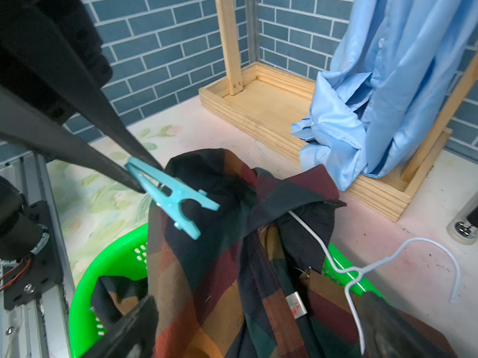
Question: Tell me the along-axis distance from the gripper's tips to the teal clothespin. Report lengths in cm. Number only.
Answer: 3.7

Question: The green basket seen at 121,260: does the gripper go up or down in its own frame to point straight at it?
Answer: down

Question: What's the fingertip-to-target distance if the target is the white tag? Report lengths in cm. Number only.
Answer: 13.6

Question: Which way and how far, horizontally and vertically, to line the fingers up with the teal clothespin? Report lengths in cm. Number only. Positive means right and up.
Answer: (-3.9, 3.2)

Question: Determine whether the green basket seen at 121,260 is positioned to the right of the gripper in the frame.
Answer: No

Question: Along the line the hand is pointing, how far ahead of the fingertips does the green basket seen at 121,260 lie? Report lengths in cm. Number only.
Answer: 12.9

